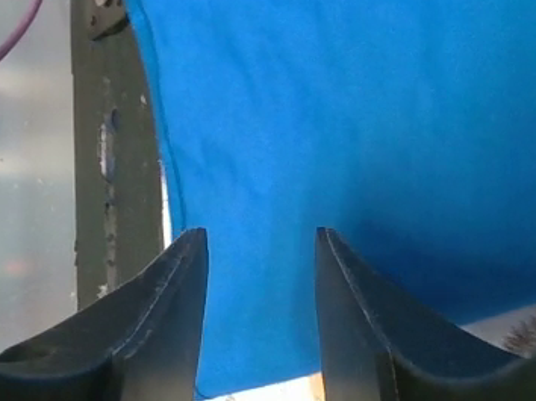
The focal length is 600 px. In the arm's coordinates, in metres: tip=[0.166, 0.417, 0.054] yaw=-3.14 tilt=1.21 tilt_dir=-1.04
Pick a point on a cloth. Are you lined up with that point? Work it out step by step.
Cloth: pixel (441, 29)
Going straight down, the gripper lands at: (355, 237)
Error right in the picture ≈ 0.034 m
Error up in the picture ≈ 0.051 m
Picture right, in the arm's axes = (cos(yaw), sin(yaw)) = (cos(-3.14), sin(-3.14)) = (-1.000, -0.002)
Picture up, in the arm's axes = (-sin(yaw), cos(yaw)) = (0.002, -1.000)
Move = error right × picture right + error up × picture up = 0.034 × (-1.000, -0.002) + 0.051 × (0.002, -1.000) = (-0.034, -0.051) m
New position = tip + move = (0.166, 0.417) + (-0.034, -0.051) = (0.132, 0.366) m
Distance to move = √((-0.034)² + (-0.051)²) = 0.061 m
Lined up (within 0.02 m)? 0.061 ≥ 0.02, so no
